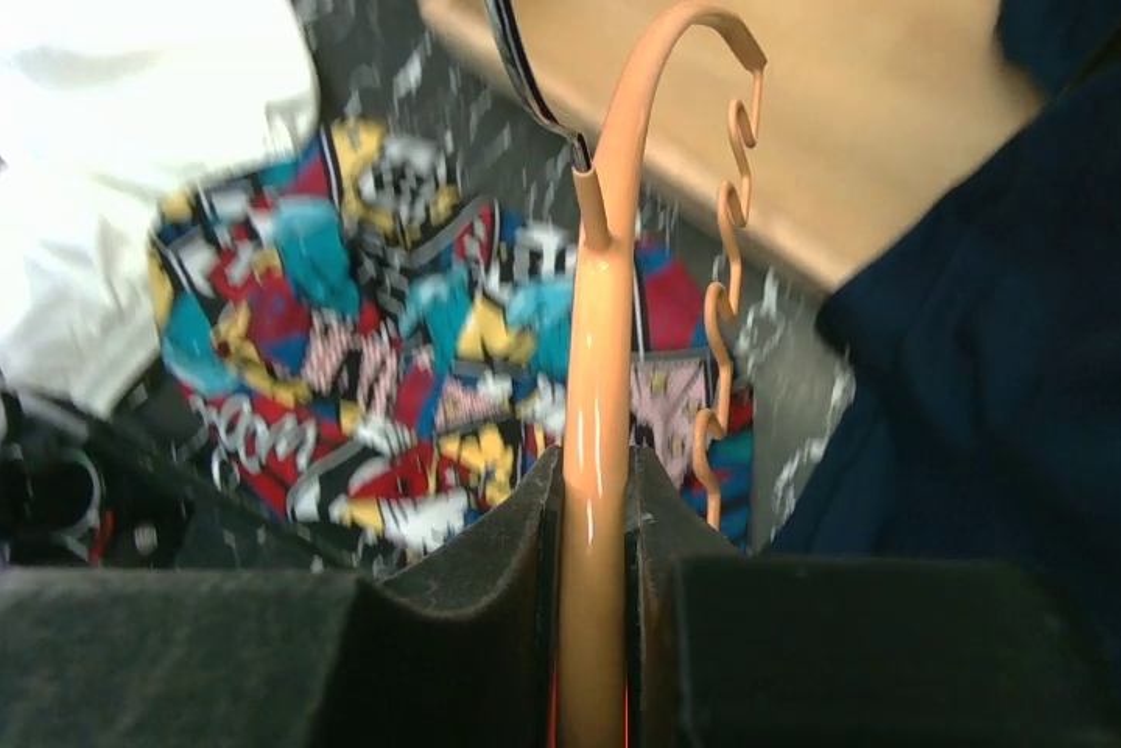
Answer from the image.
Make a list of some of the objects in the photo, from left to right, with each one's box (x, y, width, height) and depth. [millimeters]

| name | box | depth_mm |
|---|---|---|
| colorful patterned cloth | [153, 120, 599, 439] | 444 |
| light wooden board | [420, 0, 618, 293] | 429 |

